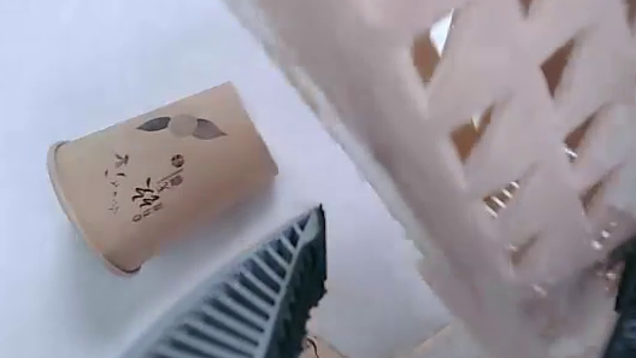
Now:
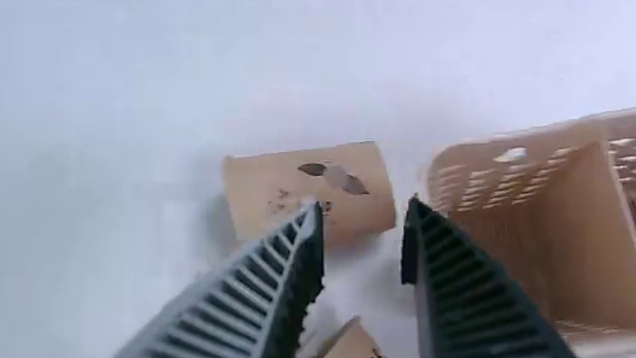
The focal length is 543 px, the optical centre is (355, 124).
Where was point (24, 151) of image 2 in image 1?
out of view
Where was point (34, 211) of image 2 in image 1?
out of view
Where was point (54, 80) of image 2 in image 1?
out of view
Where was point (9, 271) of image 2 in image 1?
out of view
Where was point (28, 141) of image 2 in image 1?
out of view
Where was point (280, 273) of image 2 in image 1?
on the gripper
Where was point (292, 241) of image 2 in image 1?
on the gripper
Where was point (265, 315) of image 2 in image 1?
on the gripper
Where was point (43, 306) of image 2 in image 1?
out of view
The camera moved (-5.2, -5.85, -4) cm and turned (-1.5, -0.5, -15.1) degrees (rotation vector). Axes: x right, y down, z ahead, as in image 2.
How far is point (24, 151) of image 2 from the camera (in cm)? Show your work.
Match in image 1: out of view, so can't triangulate
Estimated depth ~ 36.9 cm
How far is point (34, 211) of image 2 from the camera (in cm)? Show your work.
Match in image 1: out of view, so can't triangulate
Estimated depth ~ 35.5 cm
